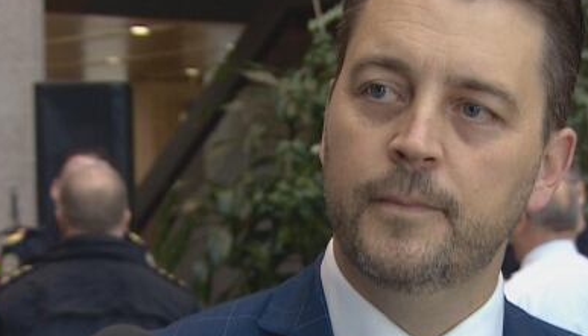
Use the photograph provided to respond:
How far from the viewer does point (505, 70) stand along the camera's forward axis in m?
1.54

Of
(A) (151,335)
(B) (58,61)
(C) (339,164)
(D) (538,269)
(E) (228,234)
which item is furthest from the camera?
(B) (58,61)

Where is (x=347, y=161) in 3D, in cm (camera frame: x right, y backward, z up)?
(5, -153, 1)

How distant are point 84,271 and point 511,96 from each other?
3.39 meters

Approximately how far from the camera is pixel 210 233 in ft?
27.0

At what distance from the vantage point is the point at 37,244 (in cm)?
617

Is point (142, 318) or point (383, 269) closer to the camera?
point (383, 269)

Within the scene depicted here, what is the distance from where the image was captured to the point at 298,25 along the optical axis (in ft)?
37.1

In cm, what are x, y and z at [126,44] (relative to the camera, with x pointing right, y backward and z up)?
(-140, -1385, 104)

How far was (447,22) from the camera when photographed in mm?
1541

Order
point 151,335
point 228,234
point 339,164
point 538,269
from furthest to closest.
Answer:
1. point 228,234
2. point 538,269
3. point 339,164
4. point 151,335

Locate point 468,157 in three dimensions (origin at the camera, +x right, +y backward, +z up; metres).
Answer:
(0.16, -1.51, 0.01)

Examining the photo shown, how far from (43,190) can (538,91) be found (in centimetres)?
605

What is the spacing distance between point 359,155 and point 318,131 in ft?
21.4

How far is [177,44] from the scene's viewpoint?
13.7 m

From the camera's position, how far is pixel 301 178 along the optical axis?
25.8ft

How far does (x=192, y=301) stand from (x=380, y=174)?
3500 mm

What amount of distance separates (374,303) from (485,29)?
0.28 meters

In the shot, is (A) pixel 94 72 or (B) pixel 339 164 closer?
(B) pixel 339 164

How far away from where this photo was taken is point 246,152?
9.36 meters

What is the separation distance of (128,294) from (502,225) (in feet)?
10.8

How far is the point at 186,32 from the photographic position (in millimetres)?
12753

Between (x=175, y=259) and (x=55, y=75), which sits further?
(x=55, y=75)
